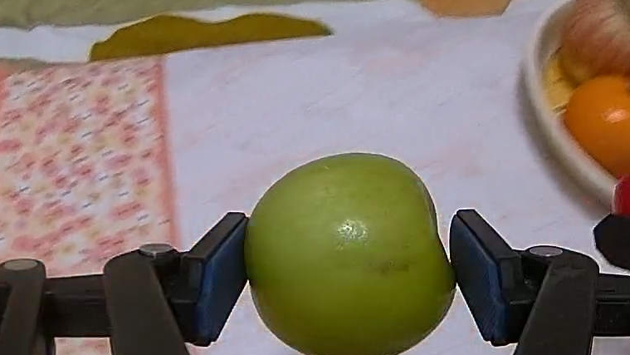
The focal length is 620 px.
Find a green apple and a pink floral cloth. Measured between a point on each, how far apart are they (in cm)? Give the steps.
Green apple: pixel (349, 257), depth ≈ 12.8 cm
Pink floral cloth: pixel (281, 107), depth ≈ 36.6 cm
Difference in the image plane ≈ 4.8 cm
Depth difference = 36.6 - 12.8 = 23.8 cm
Distance = sqrt(difference in the image plane^2 + depth difference^2) = sqrt(4.8^2 + 23.8^2) = 24.3 cm
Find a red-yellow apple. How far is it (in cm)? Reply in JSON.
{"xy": [609, 28], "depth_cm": 35.1}
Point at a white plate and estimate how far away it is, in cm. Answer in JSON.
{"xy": [532, 84], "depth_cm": 35.4}
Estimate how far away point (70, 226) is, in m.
0.299
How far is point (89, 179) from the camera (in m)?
0.320
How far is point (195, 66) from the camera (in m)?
0.383
